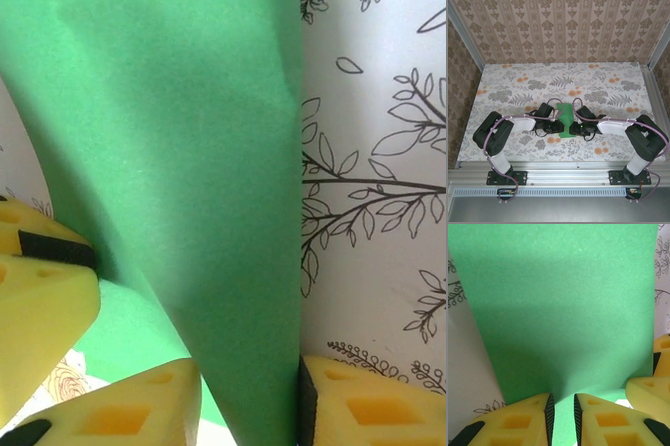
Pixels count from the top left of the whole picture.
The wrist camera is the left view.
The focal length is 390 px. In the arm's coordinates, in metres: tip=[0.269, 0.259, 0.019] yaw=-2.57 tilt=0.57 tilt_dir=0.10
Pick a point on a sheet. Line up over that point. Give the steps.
Sheet: at (172, 138)
Going straight down, the gripper lands at: (249, 374)
Error right in the image ≈ -0.008 m
Error up in the image ≈ 0.055 m
Image right, in the arm's axes = (cos(yaw), sin(yaw)) = (cos(-2.57), sin(-2.57)) = (-0.841, -0.541)
Image up, in the arm's axes = (-sin(yaw), cos(yaw)) = (0.541, -0.841)
Move = error right × image right + error up × image up = -0.008 × (-0.841, -0.541) + 0.055 × (0.541, -0.841) = (0.036, -0.042) m
Target = tip + move = (0.269, 0.259) + (0.036, -0.042) = (0.305, 0.217) m
Length of the move = √(0.036² + (-0.042)²) = 0.055 m
Lined up already (within 0.02 m)? 0.055 ≥ 0.02, so no
